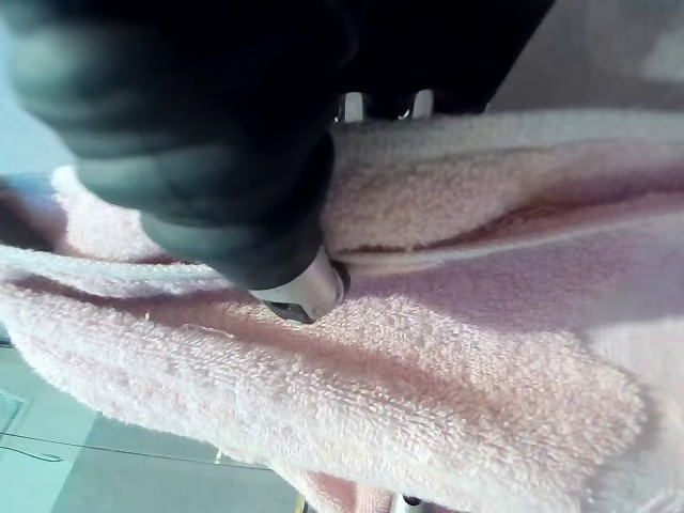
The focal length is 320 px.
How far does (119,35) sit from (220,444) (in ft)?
0.420

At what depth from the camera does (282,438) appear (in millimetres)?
113

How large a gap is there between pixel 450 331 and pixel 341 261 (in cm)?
4.6

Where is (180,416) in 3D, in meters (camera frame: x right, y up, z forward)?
(-0.055, -0.053, 0.116)

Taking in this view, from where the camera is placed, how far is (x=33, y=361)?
11.8 cm

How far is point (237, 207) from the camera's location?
0.209 ft

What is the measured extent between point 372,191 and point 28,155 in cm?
15.1

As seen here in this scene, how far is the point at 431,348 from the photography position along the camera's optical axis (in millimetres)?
111

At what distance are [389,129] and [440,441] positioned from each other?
9.9 cm

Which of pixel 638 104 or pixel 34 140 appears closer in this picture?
pixel 638 104

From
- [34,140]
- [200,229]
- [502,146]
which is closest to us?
[200,229]

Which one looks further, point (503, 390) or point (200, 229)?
point (503, 390)

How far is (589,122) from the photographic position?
0.100 m

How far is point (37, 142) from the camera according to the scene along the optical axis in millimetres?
137

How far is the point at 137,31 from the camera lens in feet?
0.122

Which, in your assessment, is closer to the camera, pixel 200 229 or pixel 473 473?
pixel 200 229

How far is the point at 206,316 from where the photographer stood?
106 mm

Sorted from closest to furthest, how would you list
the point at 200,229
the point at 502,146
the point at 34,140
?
the point at 200,229
the point at 502,146
the point at 34,140

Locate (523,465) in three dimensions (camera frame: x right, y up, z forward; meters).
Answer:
(0.068, -0.070, 0.114)

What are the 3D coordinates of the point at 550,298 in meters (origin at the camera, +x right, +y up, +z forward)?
(0.082, -0.011, 0.121)

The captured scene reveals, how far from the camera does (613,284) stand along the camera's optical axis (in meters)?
0.122

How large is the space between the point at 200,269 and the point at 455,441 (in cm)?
9.8

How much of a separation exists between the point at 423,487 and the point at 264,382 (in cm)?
6.7
